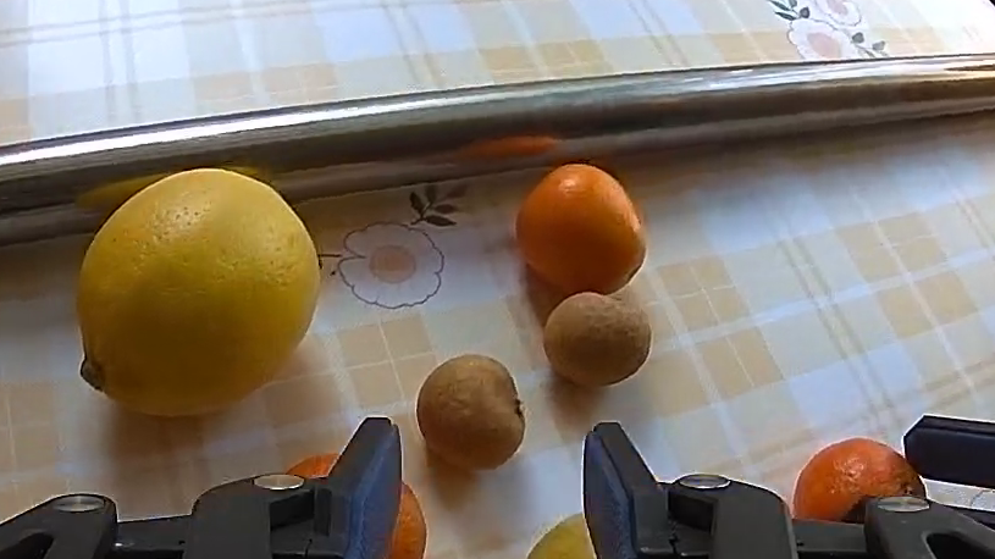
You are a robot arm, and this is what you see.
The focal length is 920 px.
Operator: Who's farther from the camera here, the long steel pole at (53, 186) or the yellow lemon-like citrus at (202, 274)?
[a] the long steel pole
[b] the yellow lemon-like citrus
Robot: a
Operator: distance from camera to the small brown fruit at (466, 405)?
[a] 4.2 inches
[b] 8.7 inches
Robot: b
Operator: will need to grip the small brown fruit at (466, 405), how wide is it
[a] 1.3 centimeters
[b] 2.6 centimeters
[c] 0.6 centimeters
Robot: b
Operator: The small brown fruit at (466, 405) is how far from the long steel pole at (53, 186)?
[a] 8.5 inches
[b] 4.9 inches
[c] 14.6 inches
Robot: b
